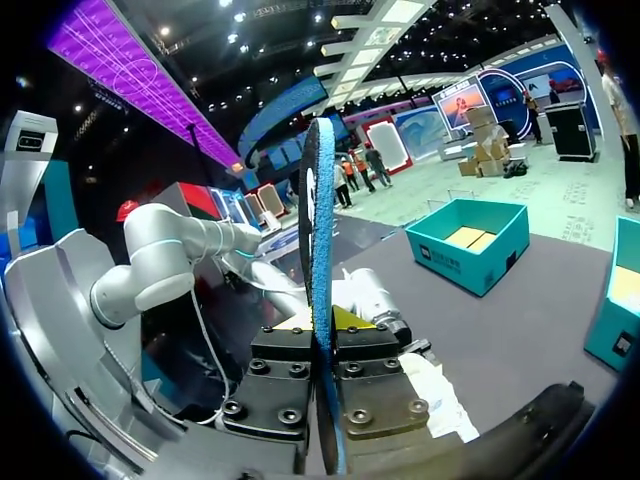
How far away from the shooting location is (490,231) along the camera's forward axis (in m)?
0.635

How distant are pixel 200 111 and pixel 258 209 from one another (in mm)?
4432

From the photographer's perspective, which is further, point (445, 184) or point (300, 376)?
point (445, 184)

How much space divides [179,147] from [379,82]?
8432 mm

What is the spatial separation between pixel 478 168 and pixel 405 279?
419.3 cm

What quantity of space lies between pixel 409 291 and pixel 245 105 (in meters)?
8.454

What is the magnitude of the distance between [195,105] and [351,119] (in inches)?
237.85

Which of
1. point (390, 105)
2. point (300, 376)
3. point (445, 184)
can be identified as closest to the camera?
point (300, 376)

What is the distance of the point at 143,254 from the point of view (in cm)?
27.2

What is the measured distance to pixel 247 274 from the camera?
2.086 ft

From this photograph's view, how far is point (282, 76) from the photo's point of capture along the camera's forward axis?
604.3cm

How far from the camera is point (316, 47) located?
16.592ft

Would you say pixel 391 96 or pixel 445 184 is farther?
pixel 391 96

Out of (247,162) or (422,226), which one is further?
(247,162)

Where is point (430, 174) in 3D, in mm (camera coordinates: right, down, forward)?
(3126, -1649, 5582)

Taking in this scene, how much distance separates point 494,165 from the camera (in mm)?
2947

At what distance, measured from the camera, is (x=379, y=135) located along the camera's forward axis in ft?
24.936

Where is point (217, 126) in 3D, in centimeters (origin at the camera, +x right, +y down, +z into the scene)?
(-417.3, -403.9, 680.0)

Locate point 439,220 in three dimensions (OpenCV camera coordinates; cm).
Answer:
(46.6, -4.0, 77.4)

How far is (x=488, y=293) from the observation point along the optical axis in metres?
0.427

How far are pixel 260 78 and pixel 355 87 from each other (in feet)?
12.478

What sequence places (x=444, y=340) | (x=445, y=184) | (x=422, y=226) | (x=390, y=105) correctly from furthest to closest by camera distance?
(x=390, y=105) > (x=445, y=184) > (x=422, y=226) > (x=444, y=340)

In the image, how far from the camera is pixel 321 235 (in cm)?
8.3
